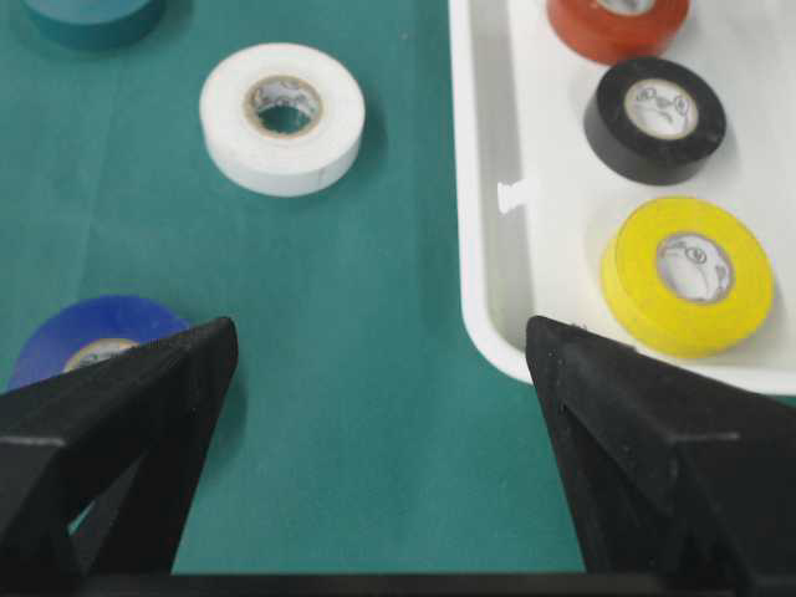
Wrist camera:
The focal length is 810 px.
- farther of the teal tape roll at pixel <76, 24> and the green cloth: the teal tape roll
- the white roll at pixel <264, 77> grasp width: 74 millimetres
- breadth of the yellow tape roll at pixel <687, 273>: 71 millimetres
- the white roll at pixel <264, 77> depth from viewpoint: 379 millimetres
